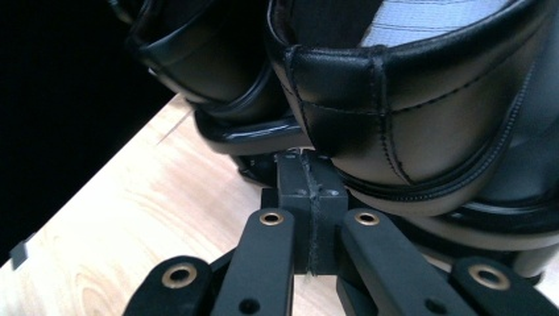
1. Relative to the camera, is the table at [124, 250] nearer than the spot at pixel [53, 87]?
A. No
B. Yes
B. Yes
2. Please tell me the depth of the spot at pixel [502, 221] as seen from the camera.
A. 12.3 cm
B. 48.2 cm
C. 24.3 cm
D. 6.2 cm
A. 12.3 cm
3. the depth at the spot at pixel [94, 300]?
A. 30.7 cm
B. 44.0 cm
A. 30.7 cm
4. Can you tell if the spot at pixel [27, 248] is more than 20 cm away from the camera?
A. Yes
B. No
A. Yes
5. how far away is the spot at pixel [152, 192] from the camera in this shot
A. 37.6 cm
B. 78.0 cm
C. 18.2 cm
A. 37.6 cm
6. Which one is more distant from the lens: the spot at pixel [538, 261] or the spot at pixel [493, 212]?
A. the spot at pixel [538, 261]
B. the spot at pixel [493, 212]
A. the spot at pixel [538, 261]
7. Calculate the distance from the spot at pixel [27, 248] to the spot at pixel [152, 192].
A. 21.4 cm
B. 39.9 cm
A. 21.4 cm
